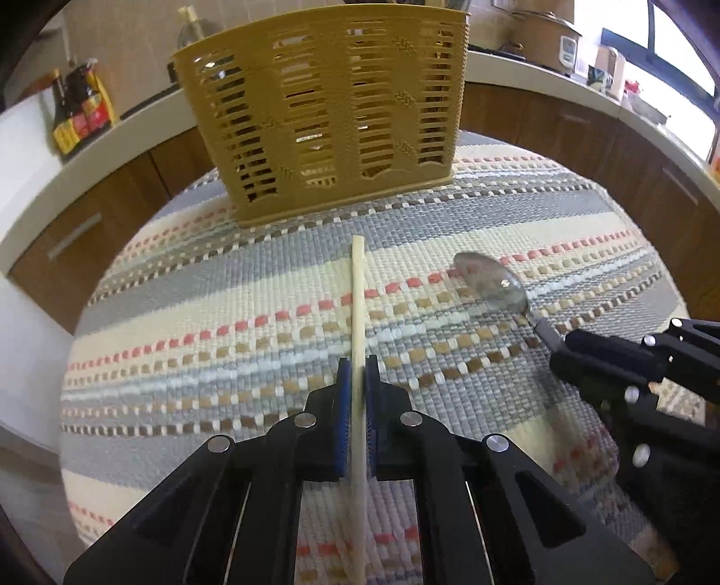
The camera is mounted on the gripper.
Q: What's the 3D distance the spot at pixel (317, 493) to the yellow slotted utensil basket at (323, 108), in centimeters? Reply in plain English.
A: From the spot at pixel (317, 493) to the yellow slotted utensil basket at (323, 108) it is 20.5 cm.
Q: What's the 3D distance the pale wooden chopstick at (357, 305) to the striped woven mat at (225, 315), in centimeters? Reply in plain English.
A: From the pale wooden chopstick at (357, 305) to the striped woven mat at (225, 315) it is 8.2 cm.
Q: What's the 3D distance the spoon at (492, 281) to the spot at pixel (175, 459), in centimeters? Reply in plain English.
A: From the spoon at (492, 281) to the spot at pixel (175, 459) it is 20.1 cm.
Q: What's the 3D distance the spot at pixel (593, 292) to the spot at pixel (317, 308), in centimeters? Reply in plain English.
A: From the spot at pixel (593, 292) to the spot at pixel (317, 308) it is 18.8 cm.
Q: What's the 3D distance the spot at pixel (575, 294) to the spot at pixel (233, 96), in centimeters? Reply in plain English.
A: From the spot at pixel (575, 294) to the spot at pixel (233, 96) it is 24.7 cm.
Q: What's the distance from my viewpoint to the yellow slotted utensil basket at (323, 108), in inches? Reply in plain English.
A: From where the picture was taken, the yellow slotted utensil basket at (323, 108) is about 5.4 in away.
